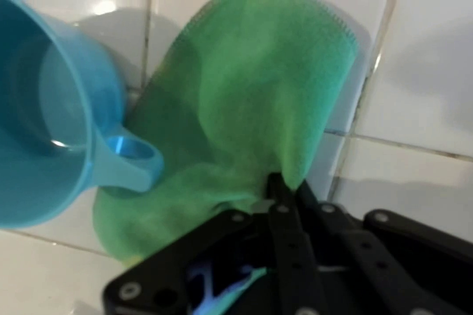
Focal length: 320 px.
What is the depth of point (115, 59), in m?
0.173
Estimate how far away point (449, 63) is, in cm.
15.0
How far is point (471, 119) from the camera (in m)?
0.156
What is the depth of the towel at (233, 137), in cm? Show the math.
True span ≈ 9.4 cm
Endpoints: (139, 99), (308, 168)
Span in the image = sqrt((308 - 139)^2 + (168 - 99)^2) = 183 px
Depth = focal length * true span / span in the image = 320 * 9.4 / 183 = 16.4 cm
